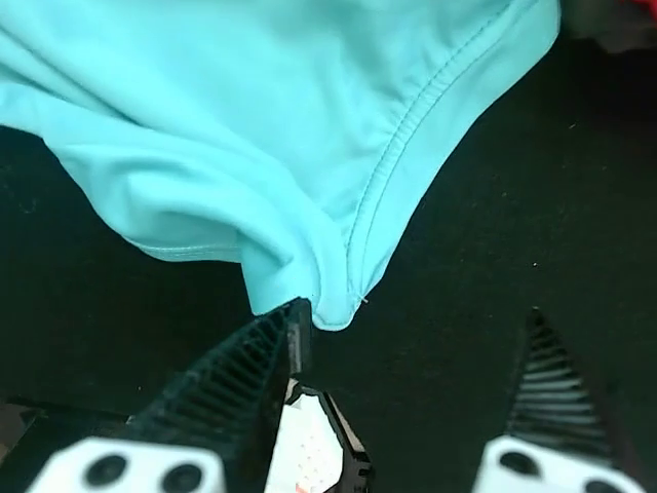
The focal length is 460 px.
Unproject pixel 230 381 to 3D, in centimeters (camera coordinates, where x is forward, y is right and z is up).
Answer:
(9.7, -2.3, -2.8)

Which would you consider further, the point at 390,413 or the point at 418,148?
the point at 390,413

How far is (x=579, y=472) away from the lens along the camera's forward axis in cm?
7.2

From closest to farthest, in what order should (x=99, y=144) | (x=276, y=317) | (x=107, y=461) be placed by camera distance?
(x=107, y=461) < (x=276, y=317) < (x=99, y=144)

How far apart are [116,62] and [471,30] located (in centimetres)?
13.6

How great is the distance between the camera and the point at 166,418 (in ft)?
0.281

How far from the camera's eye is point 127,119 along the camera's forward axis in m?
0.187

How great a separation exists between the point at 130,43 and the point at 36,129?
52mm

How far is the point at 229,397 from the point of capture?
3.66 inches

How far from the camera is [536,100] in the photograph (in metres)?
0.190

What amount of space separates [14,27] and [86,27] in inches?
1.04

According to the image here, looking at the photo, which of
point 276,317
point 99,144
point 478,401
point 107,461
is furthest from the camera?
point 478,401

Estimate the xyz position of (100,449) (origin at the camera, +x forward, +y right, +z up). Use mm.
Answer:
(75, -39, -33)

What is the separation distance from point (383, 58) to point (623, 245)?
142mm

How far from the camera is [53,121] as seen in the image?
182 millimetres

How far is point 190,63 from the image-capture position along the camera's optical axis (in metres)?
0.185

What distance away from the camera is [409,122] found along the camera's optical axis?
0.188 meters

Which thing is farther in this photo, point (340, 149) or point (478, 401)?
point (478, 401)

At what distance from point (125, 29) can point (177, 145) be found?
48mm

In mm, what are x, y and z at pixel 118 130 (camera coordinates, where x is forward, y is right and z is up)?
(181, -86, 45)

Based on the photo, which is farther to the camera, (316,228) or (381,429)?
(381,429)

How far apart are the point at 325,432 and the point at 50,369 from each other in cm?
16.1

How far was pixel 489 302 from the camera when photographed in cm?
23.3
